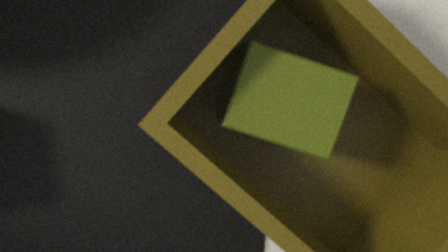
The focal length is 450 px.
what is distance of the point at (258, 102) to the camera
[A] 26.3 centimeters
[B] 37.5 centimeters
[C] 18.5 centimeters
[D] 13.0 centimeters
C
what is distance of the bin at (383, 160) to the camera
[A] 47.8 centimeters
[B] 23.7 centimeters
B
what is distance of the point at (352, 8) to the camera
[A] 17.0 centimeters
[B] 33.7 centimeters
A
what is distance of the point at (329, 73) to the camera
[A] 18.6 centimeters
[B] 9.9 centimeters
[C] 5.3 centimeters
A
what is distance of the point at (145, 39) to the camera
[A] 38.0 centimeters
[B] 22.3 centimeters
B
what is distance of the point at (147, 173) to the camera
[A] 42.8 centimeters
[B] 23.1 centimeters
B
